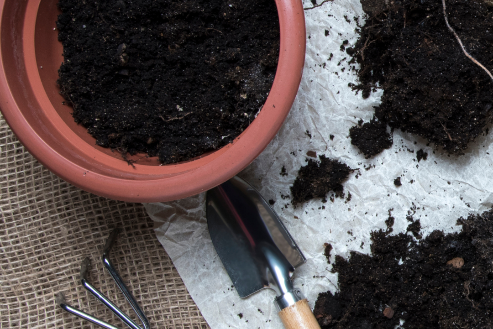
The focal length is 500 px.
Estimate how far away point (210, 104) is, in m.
0.290
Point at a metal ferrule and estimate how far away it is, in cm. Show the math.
Pixel: (288, 299)
Opposite edges: (275, 305), (302, 293)
Size in pixels = sqrt((302 - 275)**2 + (305 - 293)**2) = 30 px
True size ~ 1.9 cm
Depth = focal length * true size / size in pixels = 500 * 1.9 / 30 = 31.7 cm
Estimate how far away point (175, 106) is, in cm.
29.2
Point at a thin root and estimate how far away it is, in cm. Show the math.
Pixel: (174, 117)
Opposite edges: (162, 119), (191, 112)
Size in pixels = sqrt((191 - 162)**2 + (119 - 112)**2) = 30 px
True size ~ 1.7 cm
Depth = focal length * true size / size in pixels = 500 * 1.7 / 30 = 28.3 cm
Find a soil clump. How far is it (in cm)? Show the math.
Pixel: (319, 180)
Opposite edges: (291, 193), (348, 166)
Size in pixels = sqrt((348 - 291)**2 + (193 - 166)**2) = 63 px
True size ~ 4.4 cm
Depth = focal length * true size / size in pixels = 500 * 4.4 / 63 = 34.9 cm
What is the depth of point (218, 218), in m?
0.342
